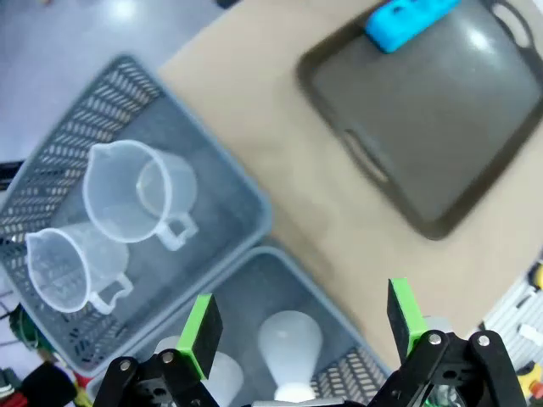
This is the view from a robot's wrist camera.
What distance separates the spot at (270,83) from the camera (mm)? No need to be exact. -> 368 mm
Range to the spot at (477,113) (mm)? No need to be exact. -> 362 mm
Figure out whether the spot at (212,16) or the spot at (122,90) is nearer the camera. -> the spot at (122,90)
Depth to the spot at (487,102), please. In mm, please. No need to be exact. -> 360 mm
